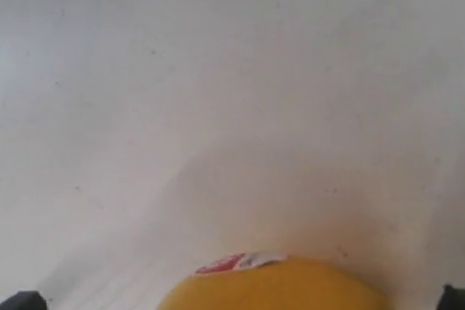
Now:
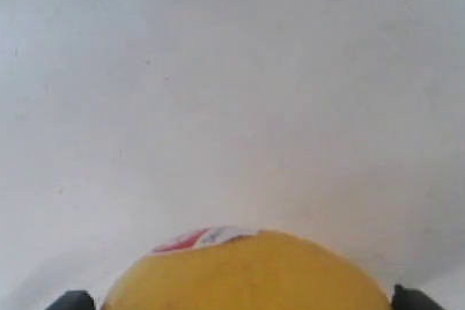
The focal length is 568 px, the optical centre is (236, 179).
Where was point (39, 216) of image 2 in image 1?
[62, 216]
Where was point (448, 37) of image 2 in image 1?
[448, 6]
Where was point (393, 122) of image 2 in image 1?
[400, 95]
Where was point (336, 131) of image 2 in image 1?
[344, 109]
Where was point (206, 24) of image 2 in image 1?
[212, 13]
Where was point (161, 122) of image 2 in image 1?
[174, 113]
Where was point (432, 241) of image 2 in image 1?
[446, 214]
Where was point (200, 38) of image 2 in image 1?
[207, 27]
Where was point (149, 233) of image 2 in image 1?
[168, 225]
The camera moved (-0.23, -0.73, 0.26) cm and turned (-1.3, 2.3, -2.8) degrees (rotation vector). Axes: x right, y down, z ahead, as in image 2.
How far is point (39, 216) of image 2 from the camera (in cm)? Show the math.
In image 1: (62, 216)
Lens distortion: small
Corrected for the turn = (62, 216) rotated by (1.3, -2.3, 2.8) degrees = (36, 194)
Parallax in y = 194 - 216 = -22 px
Pixels from centre = 194 - 179 = 15 px
Depth = (focal length · move down - pixels from centre · move ahead) / parallax = (568 · (-0.73) - 15 · 0.26) / (-22) = (-414.64 - 3.9) / (-22) = -418.54 / (-22) = 19.0 cm
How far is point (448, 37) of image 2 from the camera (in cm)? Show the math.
In image 1: (448, 6)
Lens distortion: small
Corrected for the turn = (448, 6) rotated by (1.3, -2.3, 2.8) degrees = (432, 4)
Parallax in y = 4 - 37 = -33 px
Pixels from centre = 4 - 179 = -175 px
Depth = (focal length · move down - pixels from centre · move ahead) / parallax = (568 · (-0.73) - (-175) · 0.26) / (-33) = (-414.64 - (-45.5)) / (-33) = -369.14 / (-33) = 11.2 cm
